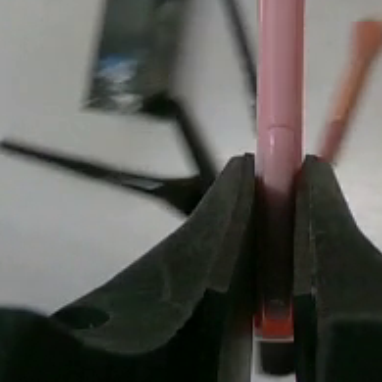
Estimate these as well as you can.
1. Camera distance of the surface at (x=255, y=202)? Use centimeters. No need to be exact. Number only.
12
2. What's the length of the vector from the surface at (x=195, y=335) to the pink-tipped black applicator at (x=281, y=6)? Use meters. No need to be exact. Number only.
0.07
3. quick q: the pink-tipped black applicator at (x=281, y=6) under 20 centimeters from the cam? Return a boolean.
True
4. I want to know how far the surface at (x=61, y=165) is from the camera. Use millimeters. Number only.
564
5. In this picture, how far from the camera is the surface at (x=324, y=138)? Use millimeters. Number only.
472
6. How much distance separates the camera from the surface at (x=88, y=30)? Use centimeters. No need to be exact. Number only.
57
